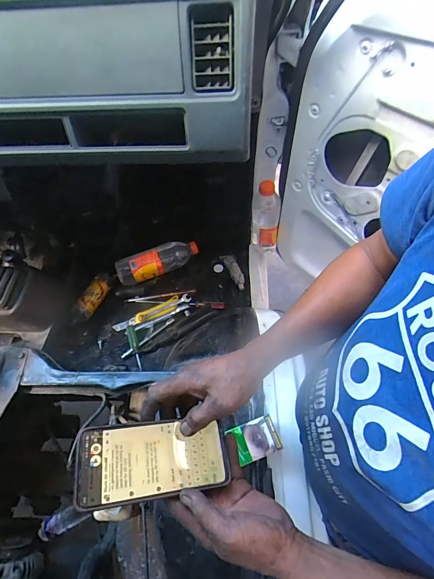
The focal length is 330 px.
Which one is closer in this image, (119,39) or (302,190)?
(119,39)

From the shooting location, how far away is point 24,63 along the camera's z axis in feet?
1.329

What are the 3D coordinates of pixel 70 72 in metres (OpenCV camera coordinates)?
(-0.184, -0.273, 0.413)

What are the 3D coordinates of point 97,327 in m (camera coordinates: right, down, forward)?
(-0.331, 0.105, 0.910)

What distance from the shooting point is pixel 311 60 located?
21.86 inches

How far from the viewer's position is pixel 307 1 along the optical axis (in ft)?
1.718

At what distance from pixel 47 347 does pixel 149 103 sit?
2.273 ft

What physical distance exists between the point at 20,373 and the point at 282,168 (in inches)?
29.24

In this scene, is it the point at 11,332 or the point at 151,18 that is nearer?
the point at 151,18

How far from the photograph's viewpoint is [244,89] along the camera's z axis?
0.398 meters

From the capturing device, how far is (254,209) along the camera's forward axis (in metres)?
0.919

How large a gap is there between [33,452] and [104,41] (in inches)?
36.66

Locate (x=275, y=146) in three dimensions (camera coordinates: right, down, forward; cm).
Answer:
(13.6, -33.1, 76.1)

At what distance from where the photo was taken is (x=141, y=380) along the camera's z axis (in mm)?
615

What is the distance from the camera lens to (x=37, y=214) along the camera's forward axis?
2.729 feet

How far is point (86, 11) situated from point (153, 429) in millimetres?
491

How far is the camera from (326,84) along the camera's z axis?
557mm

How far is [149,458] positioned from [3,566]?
0.447 metres

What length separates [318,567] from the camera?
1.034 ft

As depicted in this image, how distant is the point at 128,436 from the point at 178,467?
65mm

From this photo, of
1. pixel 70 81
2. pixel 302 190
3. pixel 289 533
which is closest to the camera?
pixel 289 533

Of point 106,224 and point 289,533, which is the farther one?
point 106,224

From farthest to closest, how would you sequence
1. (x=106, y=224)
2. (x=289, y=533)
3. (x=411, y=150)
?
(x=106, y=224)
(x=411, y=150)
(x=289, y=533)
